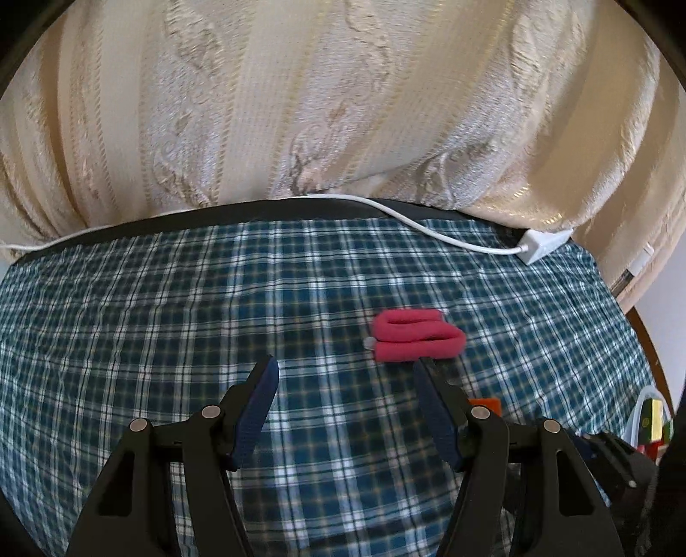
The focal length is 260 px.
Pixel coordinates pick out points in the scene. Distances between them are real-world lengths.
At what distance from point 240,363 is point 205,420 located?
12.1 cm

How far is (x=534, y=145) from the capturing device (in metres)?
0.279

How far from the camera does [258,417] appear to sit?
0.277 ft

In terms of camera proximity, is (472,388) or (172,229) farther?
(172,229)

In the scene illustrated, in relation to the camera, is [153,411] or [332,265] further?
[332,265]

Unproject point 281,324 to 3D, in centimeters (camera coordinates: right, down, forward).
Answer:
(-5.0, 2.8, 20.9)

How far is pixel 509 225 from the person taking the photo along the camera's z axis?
0.315 meters

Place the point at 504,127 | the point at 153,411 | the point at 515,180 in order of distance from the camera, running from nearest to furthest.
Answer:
the point at 153,411
the point at 504,127
the point at 515,180

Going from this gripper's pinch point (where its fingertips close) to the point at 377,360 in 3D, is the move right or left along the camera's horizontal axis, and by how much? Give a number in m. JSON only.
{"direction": "right", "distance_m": 0.027}

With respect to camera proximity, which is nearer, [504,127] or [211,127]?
[504,127]

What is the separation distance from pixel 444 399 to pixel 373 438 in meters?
0.100

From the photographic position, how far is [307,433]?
0.515ft

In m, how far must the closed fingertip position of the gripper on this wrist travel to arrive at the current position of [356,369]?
0.068

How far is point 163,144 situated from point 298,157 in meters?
0.159

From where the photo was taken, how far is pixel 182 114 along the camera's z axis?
189 millimetres

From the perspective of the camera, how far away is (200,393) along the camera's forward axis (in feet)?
0.532

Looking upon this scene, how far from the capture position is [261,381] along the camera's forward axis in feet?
0.314

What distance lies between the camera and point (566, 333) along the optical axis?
0.772ft

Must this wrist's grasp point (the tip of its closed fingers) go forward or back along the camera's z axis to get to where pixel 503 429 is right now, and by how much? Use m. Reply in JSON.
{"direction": "back", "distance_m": 0.067}

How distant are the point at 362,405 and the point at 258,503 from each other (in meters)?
0.102

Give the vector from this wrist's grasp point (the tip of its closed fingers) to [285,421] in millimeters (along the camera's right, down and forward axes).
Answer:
(-39, 54, 29)

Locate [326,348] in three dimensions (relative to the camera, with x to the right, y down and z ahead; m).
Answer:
(-0.013, 0.045, 0.201)

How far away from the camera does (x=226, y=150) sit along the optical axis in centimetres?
24.4

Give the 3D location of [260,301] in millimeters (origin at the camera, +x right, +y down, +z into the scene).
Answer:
(-72, 10, 220)

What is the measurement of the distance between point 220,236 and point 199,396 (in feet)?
0.583

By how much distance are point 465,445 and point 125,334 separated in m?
0.262

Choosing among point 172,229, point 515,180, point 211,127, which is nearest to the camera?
point 211,127
